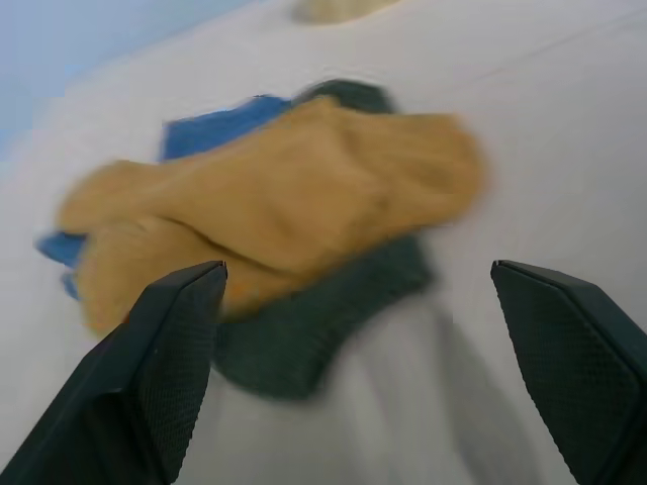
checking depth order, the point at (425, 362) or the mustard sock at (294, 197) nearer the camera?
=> the point at (425, 362)
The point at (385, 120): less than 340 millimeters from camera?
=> yes
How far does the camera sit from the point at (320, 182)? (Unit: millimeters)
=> 156 millimeters
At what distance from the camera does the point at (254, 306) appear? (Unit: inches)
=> 5.7 inches
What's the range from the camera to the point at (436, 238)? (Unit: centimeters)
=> 15.2 centimeters
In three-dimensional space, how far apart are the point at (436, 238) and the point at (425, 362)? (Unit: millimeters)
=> 50 millimeters
